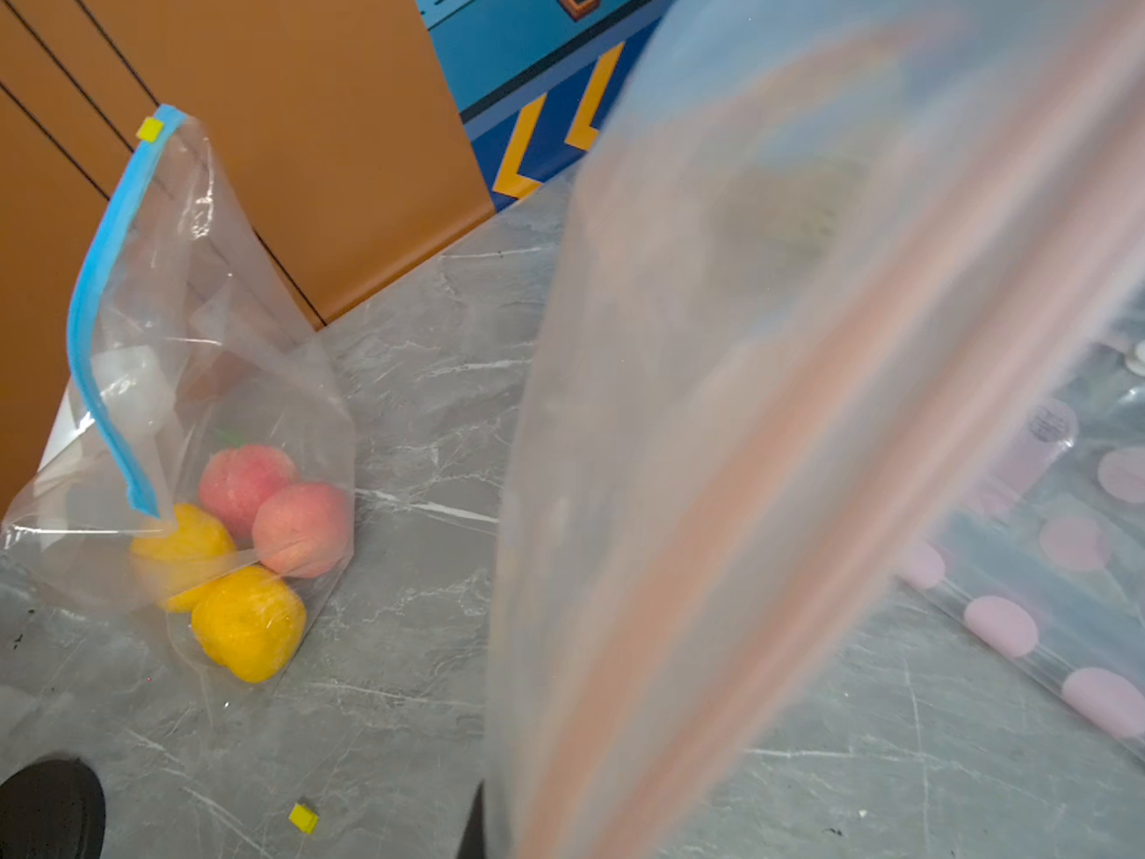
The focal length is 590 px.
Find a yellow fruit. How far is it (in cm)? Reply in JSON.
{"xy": [248, 620], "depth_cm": 35.4}
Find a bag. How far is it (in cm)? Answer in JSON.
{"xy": [172, 356], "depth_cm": 32.1}
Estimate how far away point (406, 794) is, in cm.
32.7
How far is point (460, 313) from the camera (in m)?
0.51
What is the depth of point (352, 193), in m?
0.53
